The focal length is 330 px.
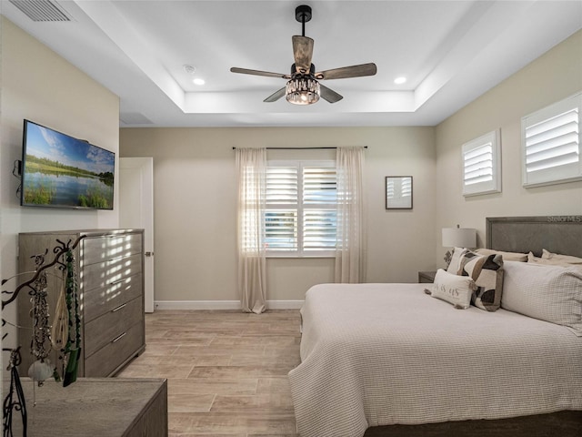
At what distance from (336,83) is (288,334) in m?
3.00

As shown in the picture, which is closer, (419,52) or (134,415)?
(134,415)

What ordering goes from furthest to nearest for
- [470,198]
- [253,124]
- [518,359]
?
[253,124] > [470,198] > [518,359]

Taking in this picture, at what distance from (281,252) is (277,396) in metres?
2.45

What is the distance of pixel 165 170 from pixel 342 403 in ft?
13.4

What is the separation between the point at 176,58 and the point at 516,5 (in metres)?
2.91

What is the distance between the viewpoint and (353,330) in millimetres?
1995

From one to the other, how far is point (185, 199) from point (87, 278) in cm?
246

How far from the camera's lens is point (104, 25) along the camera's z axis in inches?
96.7

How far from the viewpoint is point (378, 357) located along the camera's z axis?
1.84m

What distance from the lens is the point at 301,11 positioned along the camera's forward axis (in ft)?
8.43

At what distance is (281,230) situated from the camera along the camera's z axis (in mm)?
4832

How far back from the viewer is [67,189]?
9.07ft

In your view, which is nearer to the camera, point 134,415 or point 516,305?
point 134,415

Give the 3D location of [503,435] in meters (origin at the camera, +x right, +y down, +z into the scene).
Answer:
(1.18, 1.21, 1.85)

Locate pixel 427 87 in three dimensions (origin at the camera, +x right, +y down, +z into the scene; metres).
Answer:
(1.55, -1.48, 3.76)

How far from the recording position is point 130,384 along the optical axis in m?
1.34

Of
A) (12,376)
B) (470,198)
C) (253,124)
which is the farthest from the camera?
(253,124)

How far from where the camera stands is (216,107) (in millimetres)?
4195

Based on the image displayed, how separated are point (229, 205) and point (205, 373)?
2489 millimetres

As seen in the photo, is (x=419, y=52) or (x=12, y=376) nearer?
(x=12, y=376)

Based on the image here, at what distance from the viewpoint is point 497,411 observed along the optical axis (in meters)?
1.79

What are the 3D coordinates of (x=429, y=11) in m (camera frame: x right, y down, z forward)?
(1.10, -1.64, 2.63)
